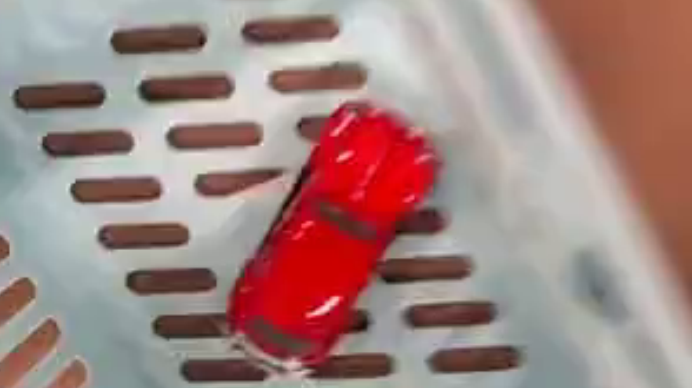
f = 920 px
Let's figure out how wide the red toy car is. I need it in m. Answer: 0.039 metres
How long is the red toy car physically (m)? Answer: 0.103 metres
